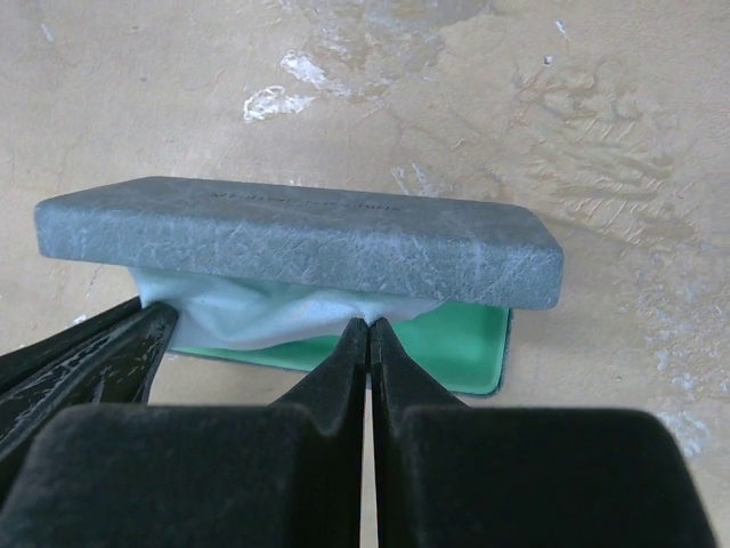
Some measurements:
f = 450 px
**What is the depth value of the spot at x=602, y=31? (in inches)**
The depth is 7.0 in.

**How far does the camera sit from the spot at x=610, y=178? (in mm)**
Depth: 186 mm.

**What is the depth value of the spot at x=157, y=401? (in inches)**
I'd estimate 9.3 in.

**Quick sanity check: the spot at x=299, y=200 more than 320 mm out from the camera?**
nope

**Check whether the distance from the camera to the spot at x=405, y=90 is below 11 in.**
yep

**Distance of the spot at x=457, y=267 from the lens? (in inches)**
Close to 4.7 in.

